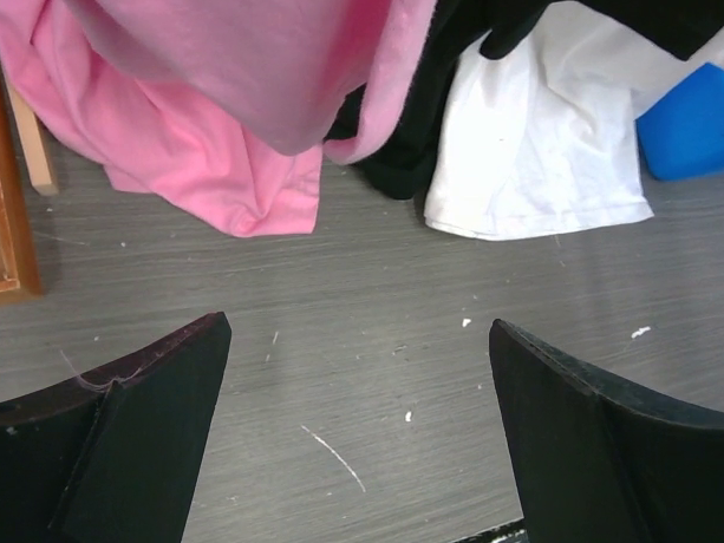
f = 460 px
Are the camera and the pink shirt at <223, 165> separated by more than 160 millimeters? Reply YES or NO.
YES.

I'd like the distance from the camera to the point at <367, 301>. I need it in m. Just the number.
0.417

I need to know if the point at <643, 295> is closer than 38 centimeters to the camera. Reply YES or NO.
NO.

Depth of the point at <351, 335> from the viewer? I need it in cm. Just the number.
40.7

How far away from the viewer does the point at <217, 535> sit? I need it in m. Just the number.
0.344

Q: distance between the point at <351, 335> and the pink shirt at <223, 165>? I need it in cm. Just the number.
17.8

